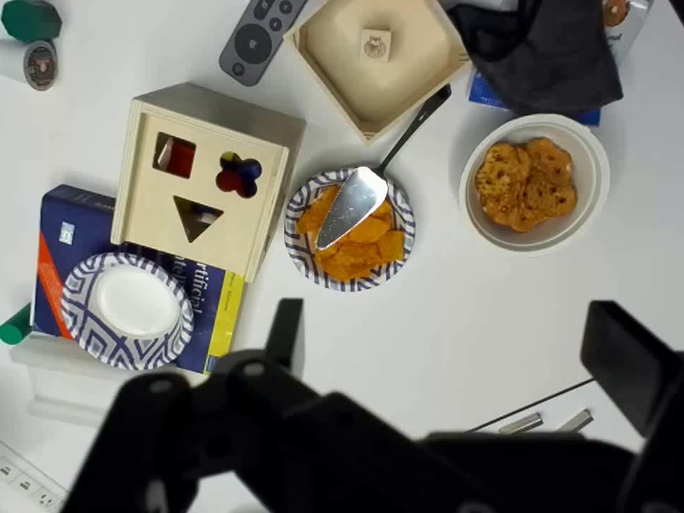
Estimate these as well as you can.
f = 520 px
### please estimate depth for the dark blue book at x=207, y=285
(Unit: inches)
24.1 in.

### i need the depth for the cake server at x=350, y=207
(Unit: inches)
22.8 in.

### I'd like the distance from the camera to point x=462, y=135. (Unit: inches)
22.9 in.

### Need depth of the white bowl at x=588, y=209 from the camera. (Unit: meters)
0.556 m.

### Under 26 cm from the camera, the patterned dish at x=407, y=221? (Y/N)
N.

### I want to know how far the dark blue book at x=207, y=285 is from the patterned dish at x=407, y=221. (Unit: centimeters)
24.4 cm.

